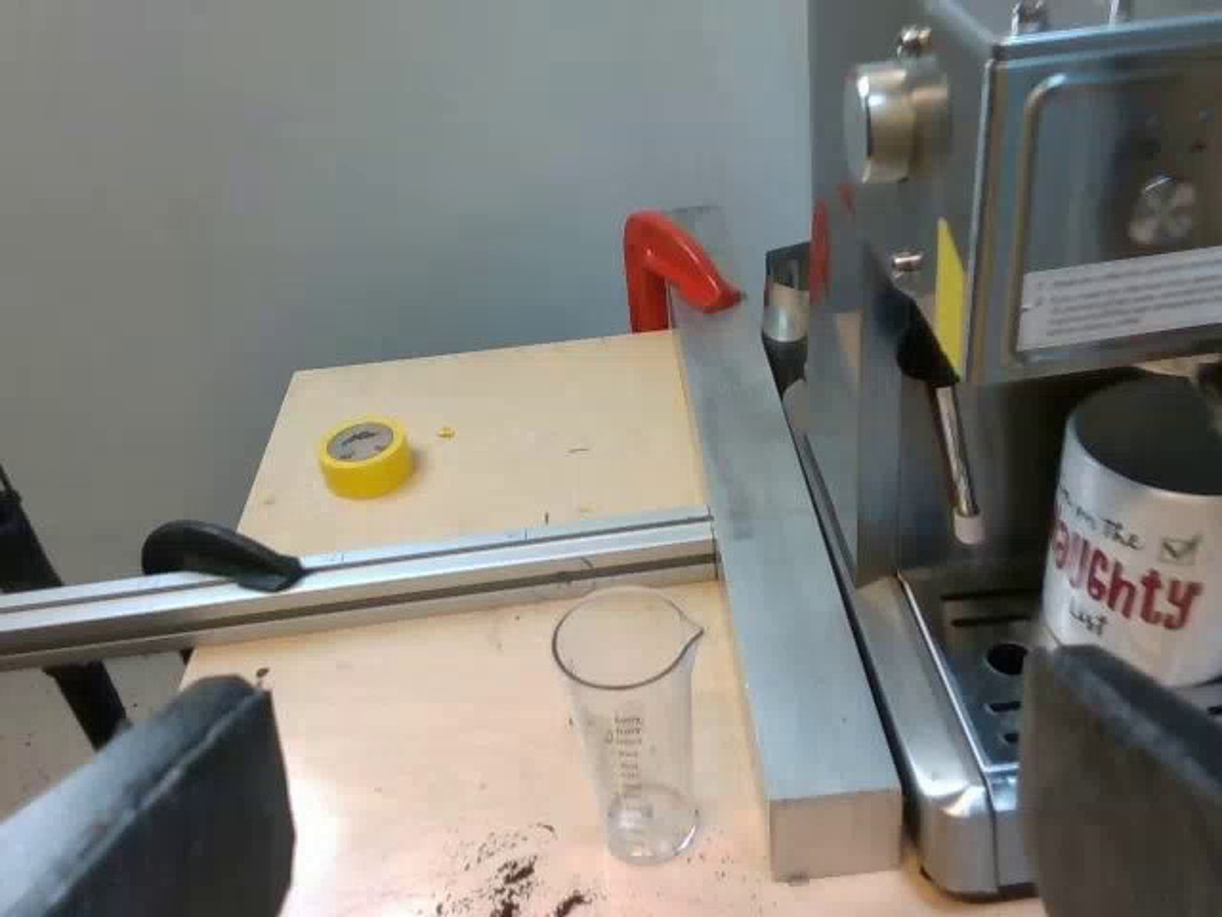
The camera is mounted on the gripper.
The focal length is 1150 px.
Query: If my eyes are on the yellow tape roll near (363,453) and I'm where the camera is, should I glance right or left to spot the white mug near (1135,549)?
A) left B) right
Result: B
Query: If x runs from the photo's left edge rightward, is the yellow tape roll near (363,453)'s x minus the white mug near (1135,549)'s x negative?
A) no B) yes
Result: B
